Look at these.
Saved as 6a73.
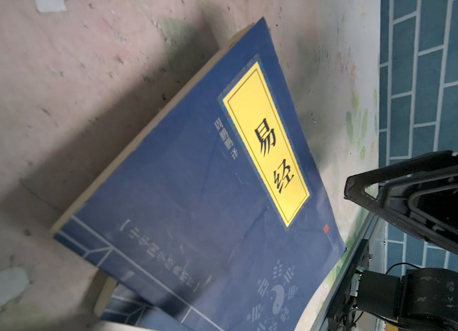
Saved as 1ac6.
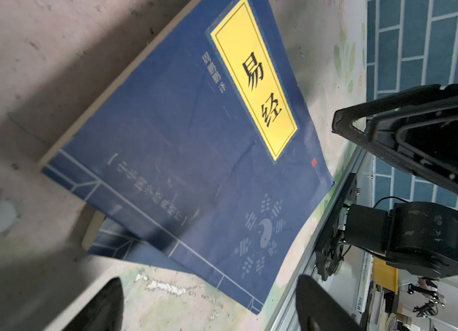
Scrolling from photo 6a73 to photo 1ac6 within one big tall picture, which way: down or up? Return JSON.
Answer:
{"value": "down"}
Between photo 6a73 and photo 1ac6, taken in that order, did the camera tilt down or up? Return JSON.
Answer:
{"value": "down"}
